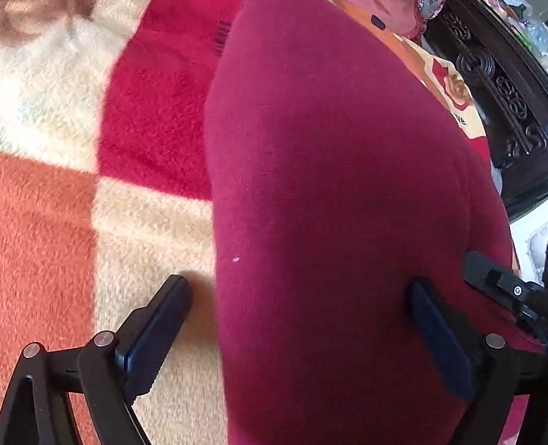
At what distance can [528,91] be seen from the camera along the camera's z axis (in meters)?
0.592

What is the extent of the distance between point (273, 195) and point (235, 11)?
0.751 ft

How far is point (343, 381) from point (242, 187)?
77mm

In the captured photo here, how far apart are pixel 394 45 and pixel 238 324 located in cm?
45.2

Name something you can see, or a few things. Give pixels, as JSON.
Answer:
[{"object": "checked fleece blanket", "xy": [44, 161]}]

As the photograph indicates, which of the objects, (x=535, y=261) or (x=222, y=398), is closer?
(x=222, y=398)

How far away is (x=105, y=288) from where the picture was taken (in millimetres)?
97

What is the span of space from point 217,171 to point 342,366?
0.278 ft

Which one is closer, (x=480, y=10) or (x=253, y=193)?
(x=253, y=193)

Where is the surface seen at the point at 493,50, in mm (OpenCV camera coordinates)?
(774, -612, 669)

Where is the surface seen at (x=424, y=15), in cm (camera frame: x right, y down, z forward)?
(50.3, -70.9, 70.3)

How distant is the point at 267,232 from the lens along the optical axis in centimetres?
9.6

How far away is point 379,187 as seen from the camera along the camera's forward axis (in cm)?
10.9

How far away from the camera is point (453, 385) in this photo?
0.064 m

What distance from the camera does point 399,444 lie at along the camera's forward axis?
8.6cm

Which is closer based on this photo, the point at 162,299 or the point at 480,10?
the point at 162,299

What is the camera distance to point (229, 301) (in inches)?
3.80

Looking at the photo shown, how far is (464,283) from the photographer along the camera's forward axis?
12.4cm
